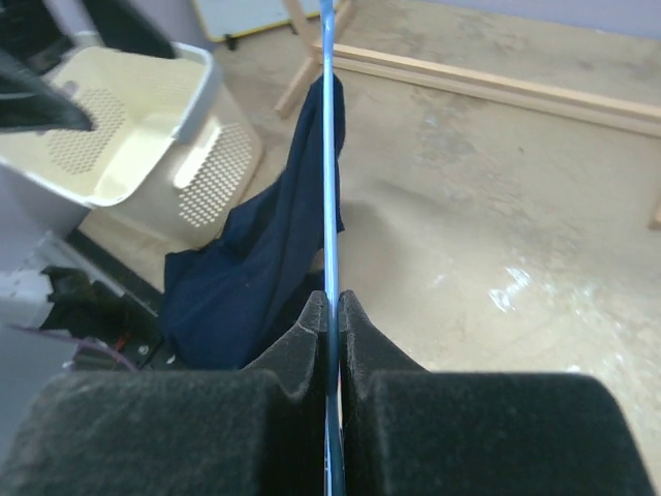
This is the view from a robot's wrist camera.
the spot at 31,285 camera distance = 52.6 cm
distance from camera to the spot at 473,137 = 61.4 cm
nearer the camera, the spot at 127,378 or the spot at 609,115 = the spot at 127,378
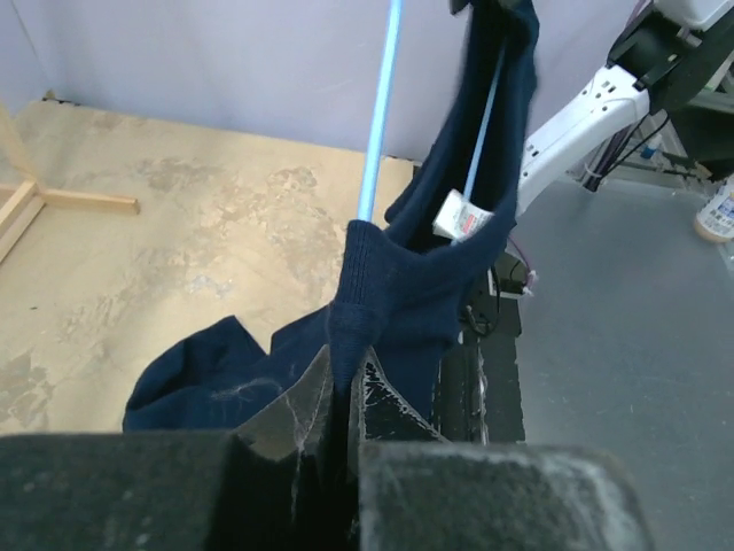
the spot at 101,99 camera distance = 84.8 cm
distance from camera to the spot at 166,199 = 69.0 cm
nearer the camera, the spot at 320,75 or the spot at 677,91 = the spot at 677,91
